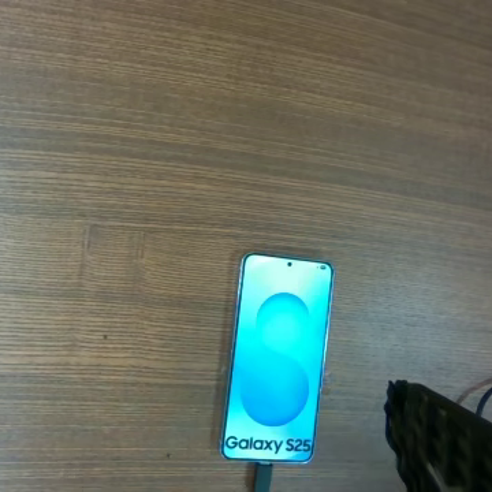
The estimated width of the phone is 6.7 centimeters.
